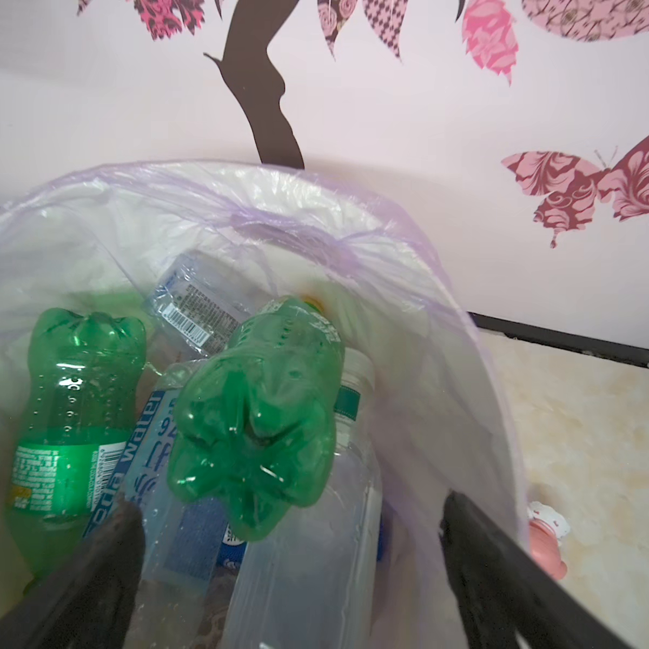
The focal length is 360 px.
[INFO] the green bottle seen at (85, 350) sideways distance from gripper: 5.0 inches left.
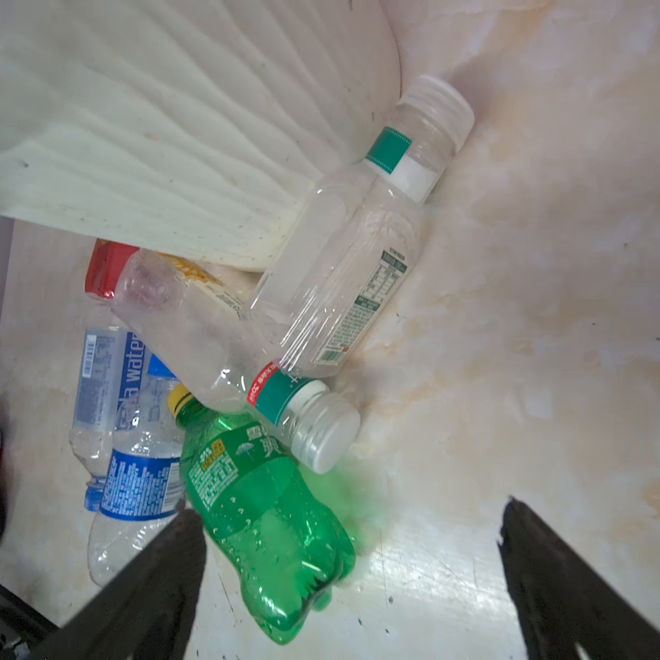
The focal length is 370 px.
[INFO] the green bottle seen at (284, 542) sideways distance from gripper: 1.5 inches left.
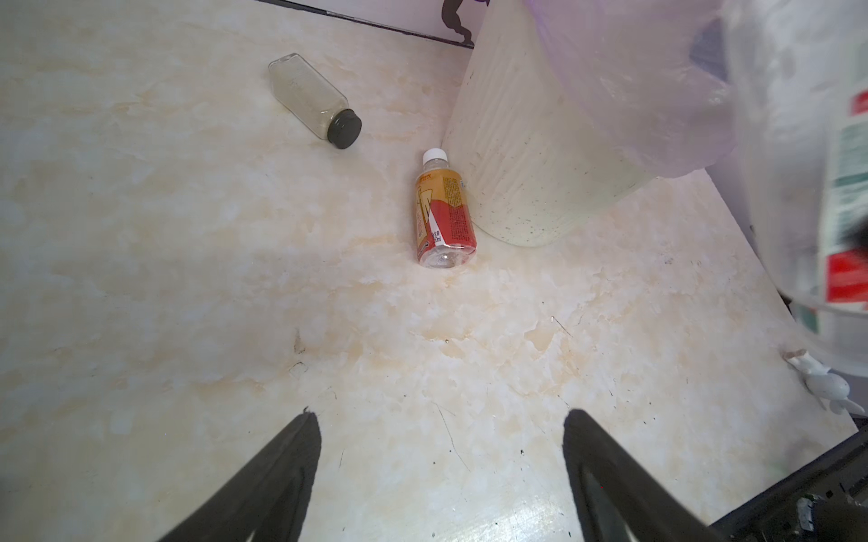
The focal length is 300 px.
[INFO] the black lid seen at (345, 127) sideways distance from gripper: 4.1 inches left.
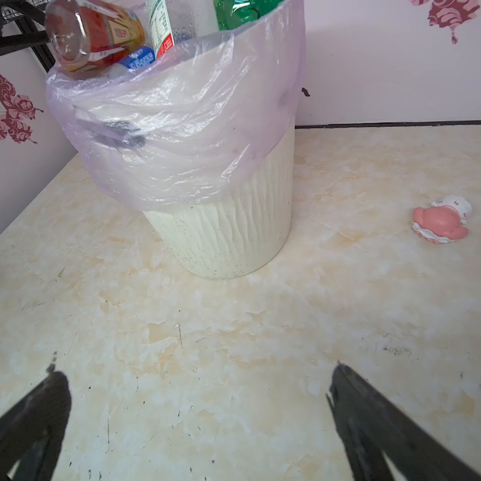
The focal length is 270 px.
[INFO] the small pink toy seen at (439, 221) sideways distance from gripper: 12.2 inches right.
